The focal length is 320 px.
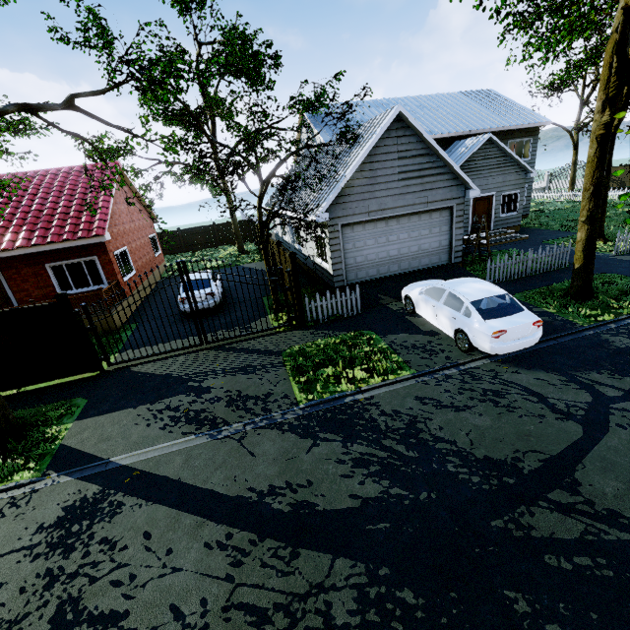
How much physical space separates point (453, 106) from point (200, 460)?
26.7m

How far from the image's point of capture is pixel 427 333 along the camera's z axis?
9.61 metres

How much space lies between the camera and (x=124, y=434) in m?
7.16

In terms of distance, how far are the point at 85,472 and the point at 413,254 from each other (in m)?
12.8

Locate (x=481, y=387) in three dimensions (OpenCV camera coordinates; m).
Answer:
(3.76, 1.63, 7.09)

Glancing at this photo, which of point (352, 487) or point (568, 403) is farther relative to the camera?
point (568, 403)

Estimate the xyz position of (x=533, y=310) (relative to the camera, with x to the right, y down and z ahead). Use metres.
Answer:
(6.99, -0.14, 10.10)

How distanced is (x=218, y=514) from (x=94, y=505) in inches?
93.6

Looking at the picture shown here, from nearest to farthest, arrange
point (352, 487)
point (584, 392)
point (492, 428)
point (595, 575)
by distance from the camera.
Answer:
point (595, 575) → point (352, 487) → point (492, 428) → point (584, 392)

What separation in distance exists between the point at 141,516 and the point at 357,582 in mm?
3640

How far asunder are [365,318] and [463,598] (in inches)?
320

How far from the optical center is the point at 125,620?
390 centimetres

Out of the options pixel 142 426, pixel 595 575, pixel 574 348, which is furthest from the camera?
pixel 574 348

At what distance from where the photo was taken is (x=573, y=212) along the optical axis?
78.4ft

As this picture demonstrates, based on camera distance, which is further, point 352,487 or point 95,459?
point 95,459

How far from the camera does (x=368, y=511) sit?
4777mm

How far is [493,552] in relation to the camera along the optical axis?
4055mm

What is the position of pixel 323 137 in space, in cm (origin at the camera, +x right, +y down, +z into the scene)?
(50, -1062, 1883)

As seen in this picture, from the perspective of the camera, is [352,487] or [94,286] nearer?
[352,487]

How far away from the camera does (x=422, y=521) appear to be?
14.9 feet

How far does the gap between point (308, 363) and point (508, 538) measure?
560cm

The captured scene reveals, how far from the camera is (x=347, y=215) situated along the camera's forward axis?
1212cm

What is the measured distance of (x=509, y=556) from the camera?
13.1 ft
